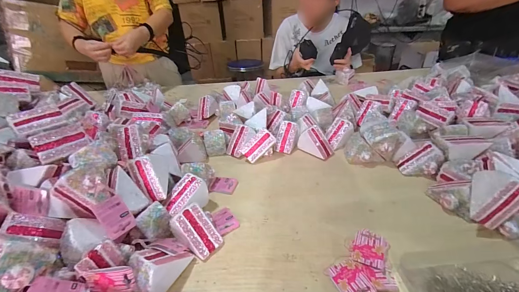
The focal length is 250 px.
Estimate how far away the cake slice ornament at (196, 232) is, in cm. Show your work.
Endpoints: (178, 212), (215, 252)
Physical size ≈ 9.3 cm
Size in pixels = sqrt((215 - 178)^2 + (252 - 212)^2) = 54 px
Distance from the camera = focal length * physical size / size in pixels = 250 * 9.3 / 54 = 43.1 cm
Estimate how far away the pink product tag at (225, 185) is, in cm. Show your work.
Endpoints: (211, 183), (236, 187)
Physical size ≈ 5.8 cm
Size in pixels = sqrt((236 - 211)^2 + (187 - 183)^2) = 25 px
Distance from the camera = focal length * physical size / size in pixels = 250 * 5.8 / 25 = 58.0 cm
